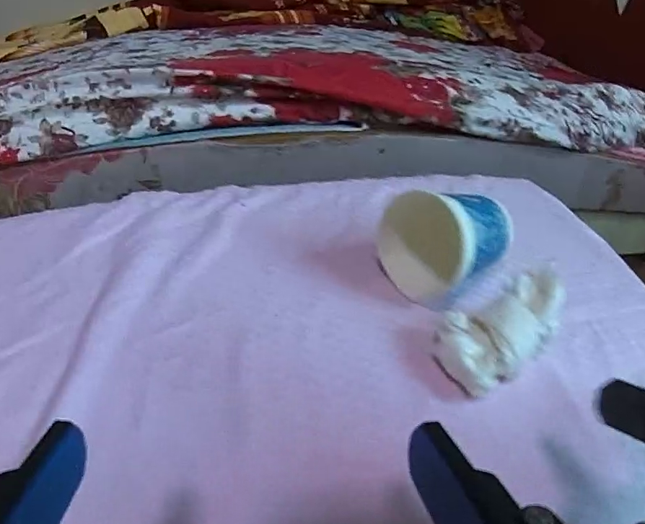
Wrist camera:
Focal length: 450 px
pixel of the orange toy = No orange toy in view
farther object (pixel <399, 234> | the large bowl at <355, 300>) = No large bowl visible
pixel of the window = Not in view
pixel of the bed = <226, 102>
